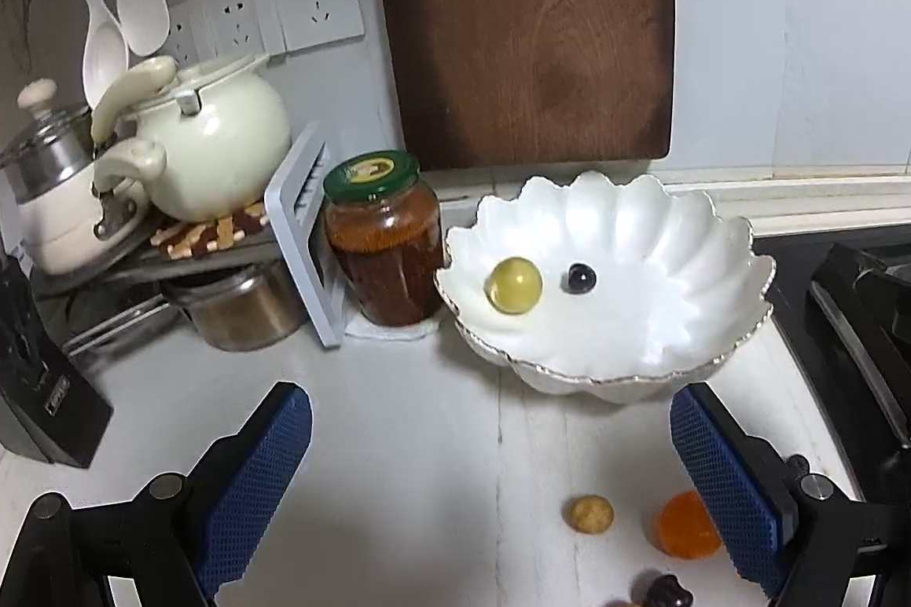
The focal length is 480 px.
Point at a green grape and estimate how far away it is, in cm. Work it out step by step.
Position in the image: (512, 285)
Opposite edges: (494, 307), (535, 266)
Size in the image = √((535 - 494)² + (307 - 266)²) = 58 px
Physical size ≈ 5.1 cm
Depth = focal length × physical size / size in the image = 480 × 5.1 / 58 = 42.2 cm
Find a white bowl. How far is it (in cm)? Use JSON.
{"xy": [685, 261], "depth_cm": 45.5}
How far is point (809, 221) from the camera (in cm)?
51.3
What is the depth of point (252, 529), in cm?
7.5
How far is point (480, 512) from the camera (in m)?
0.290
